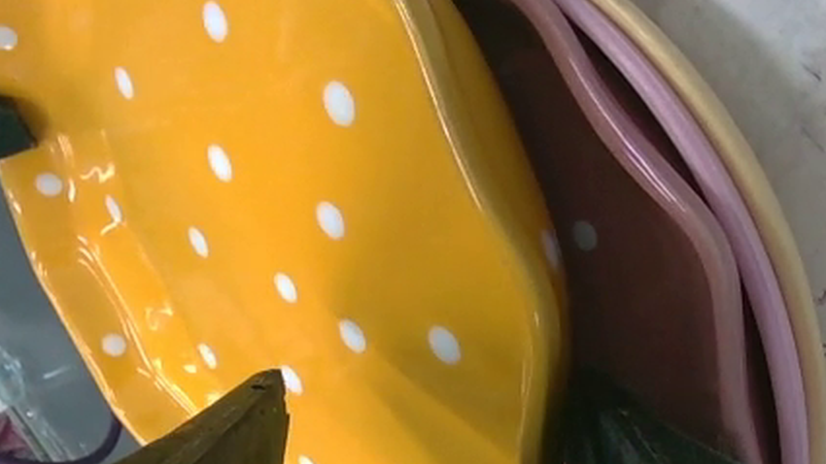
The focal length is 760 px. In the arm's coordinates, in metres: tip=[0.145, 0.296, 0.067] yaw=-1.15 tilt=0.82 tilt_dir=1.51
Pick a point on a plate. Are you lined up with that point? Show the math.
Plate: pixel (278, 171)
Spot straight below the gripper: (443, 379)
Error right in the image ≈ -0.044 m
Error up in the image ≈ 0.033 m
Image right, in the arm's axes = (cos(yaw), sin(yaw)) = (cos(-1.15), sin(-1.15)) = (0.408, -0.913)
Image up, in the arm's axes = (-sin(yaw), cos(yaw)) = (0.913, 0.408)
Move = error right * image right + error up * image up = -0.044 * (0.408, -0.913) + 0.033 * (0.913, 0.408) = (0.012, 0.054) m
Target = tip + move = (0.145, 0.296) + (0.012, 0.054) = (0.157, 0.350) m
Distance to move = sqrt(0.012^2 + 0.054^2) = 0.055 m
Lined up (within 0.02 m)? 0.055 >= 0.02, so no
